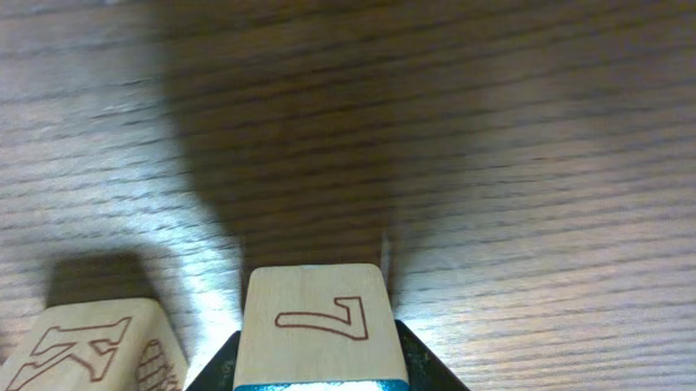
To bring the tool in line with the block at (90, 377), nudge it left.
